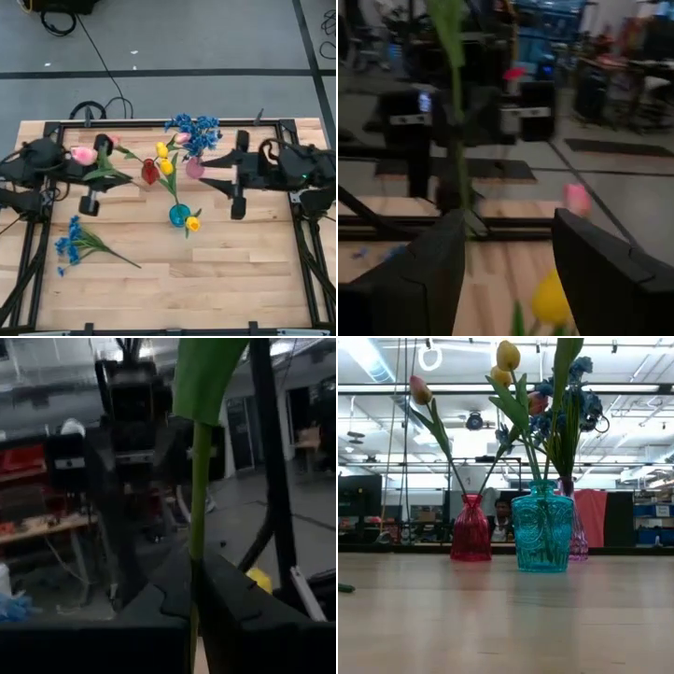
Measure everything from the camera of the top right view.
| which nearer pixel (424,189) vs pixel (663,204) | Pixel (424,189). |
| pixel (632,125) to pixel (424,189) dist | 4.09 meters. |
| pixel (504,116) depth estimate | 0.32 meters. |
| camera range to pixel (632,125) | 4.42 meters. |
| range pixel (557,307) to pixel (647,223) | 2.43 meters. |
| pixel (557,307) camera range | 0.23 meters. |
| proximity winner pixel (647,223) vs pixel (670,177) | Pixel (647,223). |
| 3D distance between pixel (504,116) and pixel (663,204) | 2.78 meters. |
